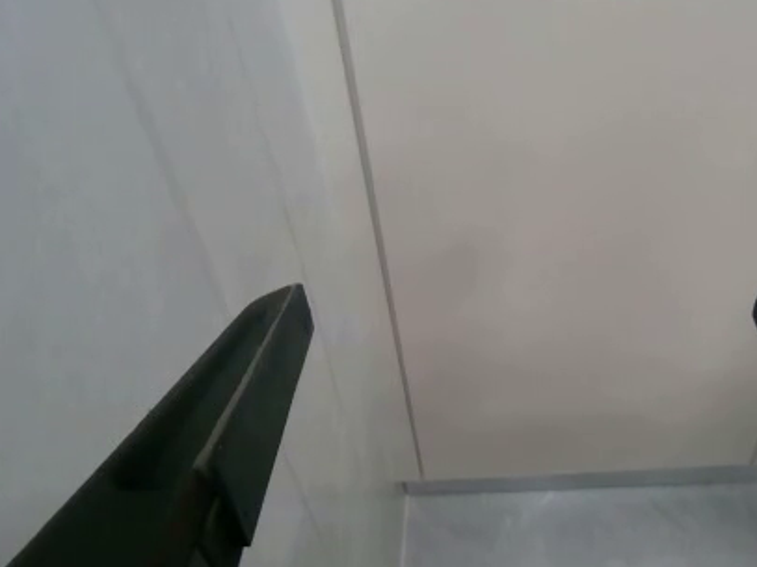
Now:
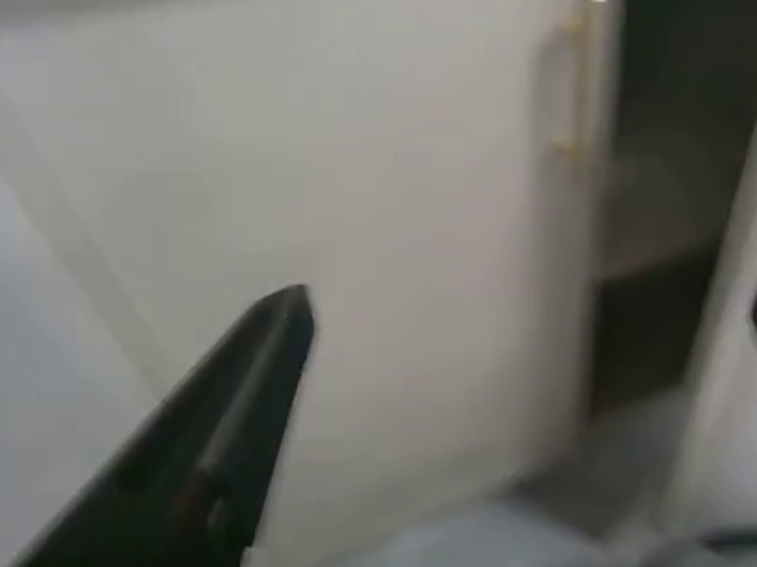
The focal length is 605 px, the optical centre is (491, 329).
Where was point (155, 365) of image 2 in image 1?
[366, 202]
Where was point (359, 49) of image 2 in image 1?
out of view
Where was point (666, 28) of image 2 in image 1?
out of view
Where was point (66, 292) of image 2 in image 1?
[315, 100]
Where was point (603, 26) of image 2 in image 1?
out of view
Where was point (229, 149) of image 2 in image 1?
out of view
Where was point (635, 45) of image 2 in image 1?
out of view
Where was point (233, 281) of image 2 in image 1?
[459, 133]
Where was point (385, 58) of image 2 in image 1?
out of view
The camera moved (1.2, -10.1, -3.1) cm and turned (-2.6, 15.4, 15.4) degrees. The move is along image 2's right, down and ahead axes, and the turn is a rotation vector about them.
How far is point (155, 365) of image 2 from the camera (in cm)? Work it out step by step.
Match in image 1: (366, 202)
Lens distortion: small
Without the rotation = (366, 202) rotated by (2.6, -15.4, -15.4) degrees = (143, 224)
Disparity in y = 224 - 365 = -141 px
Pixels from centre = 224 - 329 = -105 px
Depth = (focal length * move down - pixels from centre * move ahead) / disparity = (605 * (-10.1) - (-105) * (-3.1)) / (-141) = (-6110.5 - 325.5) / (-141) = -6436 / (-141) = 45.6 cm
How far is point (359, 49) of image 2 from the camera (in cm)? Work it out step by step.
Match in image 1: out of view, so can't triangulate
Depth by eye: about 36.8 cm
